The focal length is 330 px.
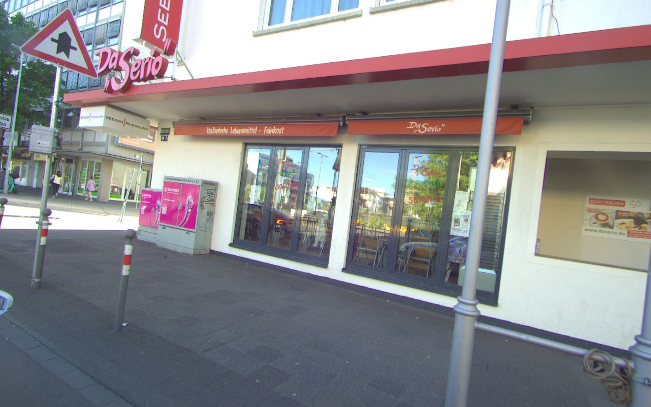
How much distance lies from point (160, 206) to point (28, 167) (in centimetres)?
3211

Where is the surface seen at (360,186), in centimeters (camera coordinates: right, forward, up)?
(64, 641, 49)

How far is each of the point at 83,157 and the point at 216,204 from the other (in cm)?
2366

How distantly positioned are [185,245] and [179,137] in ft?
9.89

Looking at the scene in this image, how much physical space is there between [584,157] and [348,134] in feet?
12.5

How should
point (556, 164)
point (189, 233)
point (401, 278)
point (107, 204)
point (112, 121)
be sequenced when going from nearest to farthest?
point (401, 278) → point (556, 164) → point (189, 233) → point (112, 121) → point (107, 204)

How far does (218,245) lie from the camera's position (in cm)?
812

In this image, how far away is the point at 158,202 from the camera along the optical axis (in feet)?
28.6

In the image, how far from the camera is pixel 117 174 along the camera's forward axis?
25.3 meters

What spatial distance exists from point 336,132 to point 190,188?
3923 millimetres

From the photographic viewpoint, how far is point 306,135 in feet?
21.5

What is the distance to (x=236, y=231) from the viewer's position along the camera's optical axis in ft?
25.9

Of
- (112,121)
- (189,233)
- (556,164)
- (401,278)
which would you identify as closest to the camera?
(401,278)

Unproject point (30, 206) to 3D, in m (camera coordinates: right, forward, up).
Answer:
(-13.37, 15.08, 0.25)

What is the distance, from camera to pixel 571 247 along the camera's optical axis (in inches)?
251

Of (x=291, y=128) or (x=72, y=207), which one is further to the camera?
(x=72, y=207)

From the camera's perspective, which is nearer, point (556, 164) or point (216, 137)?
point (556, 164)

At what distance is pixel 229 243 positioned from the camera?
26.1 ft

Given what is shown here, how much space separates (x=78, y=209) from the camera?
57.4ft

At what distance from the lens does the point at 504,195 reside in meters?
5.38

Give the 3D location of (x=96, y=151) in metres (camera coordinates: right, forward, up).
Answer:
(-17.36, 25.24, 4.41)

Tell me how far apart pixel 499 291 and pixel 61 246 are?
8633 millimetres

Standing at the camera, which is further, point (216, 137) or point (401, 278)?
point (216, 137)
